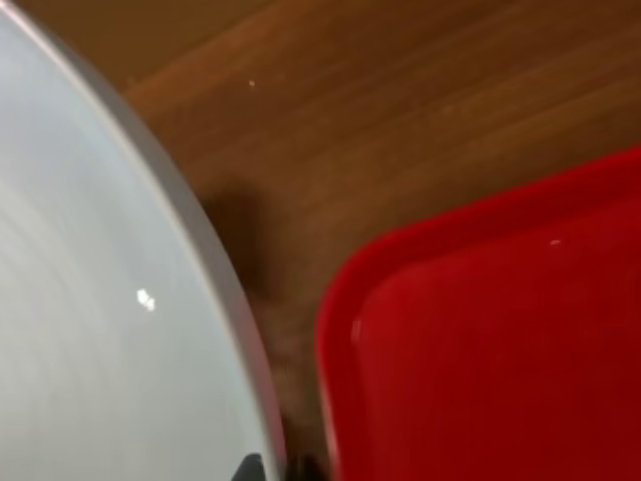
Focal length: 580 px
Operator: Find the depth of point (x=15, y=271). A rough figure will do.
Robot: It's roughly 11 centimeters from the lens.
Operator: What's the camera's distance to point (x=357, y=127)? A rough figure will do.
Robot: Close to 34 centimeters.
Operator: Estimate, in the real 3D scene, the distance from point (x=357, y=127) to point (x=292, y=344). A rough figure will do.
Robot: Just about 13 centimeters.
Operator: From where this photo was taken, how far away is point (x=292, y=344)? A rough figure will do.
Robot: Approximately 30 centimeters.
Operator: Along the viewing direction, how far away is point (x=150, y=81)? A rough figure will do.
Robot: Maybe 44 centimeters.
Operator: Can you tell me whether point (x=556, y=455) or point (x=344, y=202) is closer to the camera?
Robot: Should be point (x=556, y=455).
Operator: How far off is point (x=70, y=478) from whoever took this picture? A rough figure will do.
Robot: Close to 12 centimeters.
